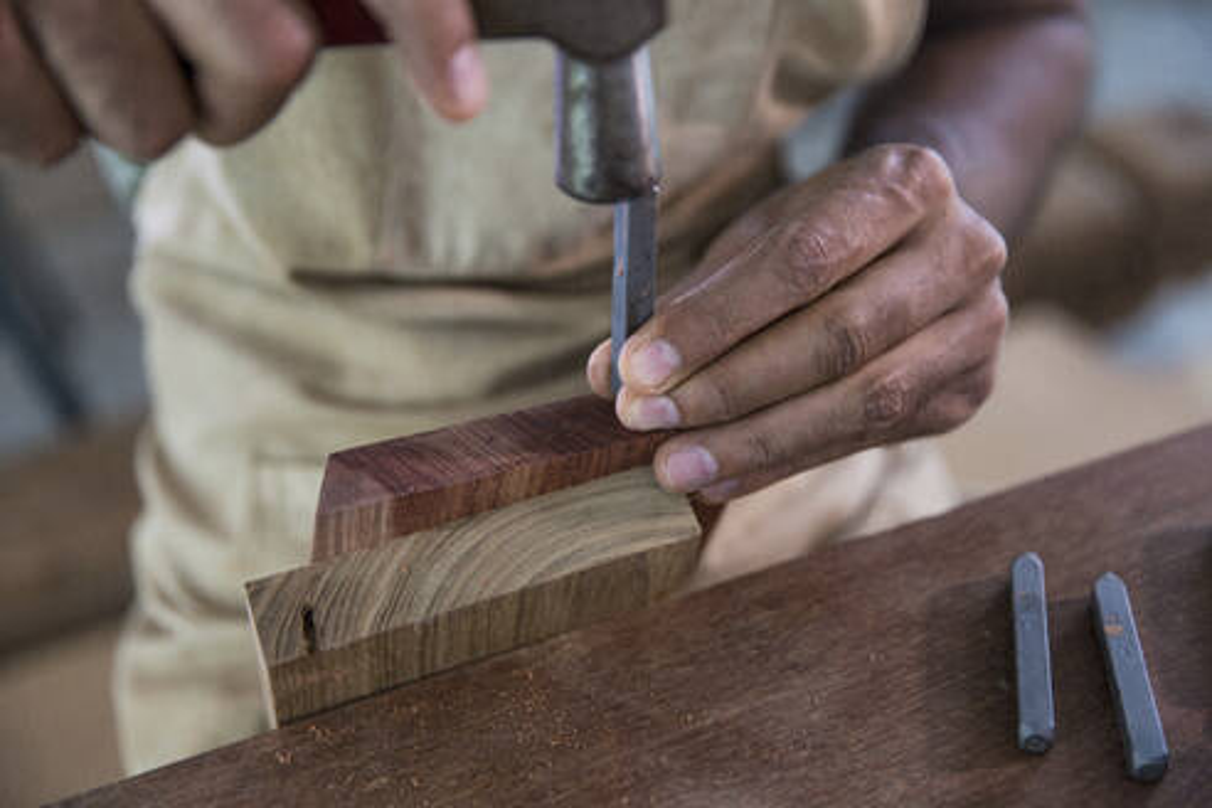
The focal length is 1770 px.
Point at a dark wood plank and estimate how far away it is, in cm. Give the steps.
Pixel: (469, 471)
Opposite edges: (316, 516), (658, 434)
Apparent size = sqrt((658 - 316)^2 + (516 - 434)^2) = 352 px
Physical size ≈ 8.2 cm
Depth = focal length * physical size / apparent size = 1770 * 8.2 / 352 = 41.2 cm
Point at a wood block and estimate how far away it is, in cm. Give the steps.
Pixel: (469, 592)
Opposite edges: (262, 656), (690, 518)
Apparent size = sqrt((690 - 262)^2 + (656 - 518)^2) = 450 px
Physical size ≈ 10.2 cm
Depth = focal length * physical size / apparent size = 1770 * 10.2 / 450 = 40.1 cm
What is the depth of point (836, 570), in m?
0.424
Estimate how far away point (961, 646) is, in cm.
40.5
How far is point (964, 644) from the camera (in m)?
0.405
